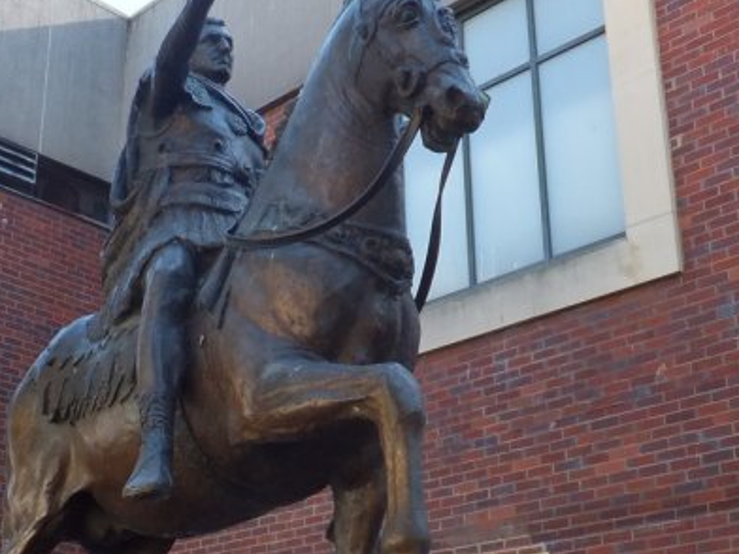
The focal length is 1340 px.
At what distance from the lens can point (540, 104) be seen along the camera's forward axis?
1256 centimetres

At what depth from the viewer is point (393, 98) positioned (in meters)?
4.27

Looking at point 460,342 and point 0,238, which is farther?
point 0,238

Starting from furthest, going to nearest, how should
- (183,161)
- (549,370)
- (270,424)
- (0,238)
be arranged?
1. (0,238)
2. (549,370)
3. (183,161)
4. (270,424)

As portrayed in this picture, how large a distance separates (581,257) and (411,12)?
25.0 ft

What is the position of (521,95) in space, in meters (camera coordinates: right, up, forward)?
(1.41, 1.70, 12.80)

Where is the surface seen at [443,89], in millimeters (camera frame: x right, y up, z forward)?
(210, 539, 3922)

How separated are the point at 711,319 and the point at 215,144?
6.53 meters

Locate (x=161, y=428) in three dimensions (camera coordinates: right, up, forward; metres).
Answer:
(-0.66, -0.48, 4.20)

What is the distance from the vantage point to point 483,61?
13.3 metres

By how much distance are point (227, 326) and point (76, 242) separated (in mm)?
12841

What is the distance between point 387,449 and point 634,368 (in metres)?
7.58

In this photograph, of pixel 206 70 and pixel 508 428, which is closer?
pixel 206 70

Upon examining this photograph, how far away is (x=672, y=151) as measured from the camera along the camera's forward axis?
11.4 meters

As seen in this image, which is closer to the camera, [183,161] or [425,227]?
[183,161]

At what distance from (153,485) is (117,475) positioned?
580mm

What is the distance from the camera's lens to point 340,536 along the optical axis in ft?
13.9

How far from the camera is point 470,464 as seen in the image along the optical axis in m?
11.9

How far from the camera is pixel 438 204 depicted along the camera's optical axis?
4.54 metres

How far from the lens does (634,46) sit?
39.0 feet

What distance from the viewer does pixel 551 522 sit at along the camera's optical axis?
1110 centimetres

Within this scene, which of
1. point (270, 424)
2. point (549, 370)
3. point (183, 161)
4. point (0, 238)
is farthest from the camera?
point (0, 238)

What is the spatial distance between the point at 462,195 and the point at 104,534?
27.5 ft
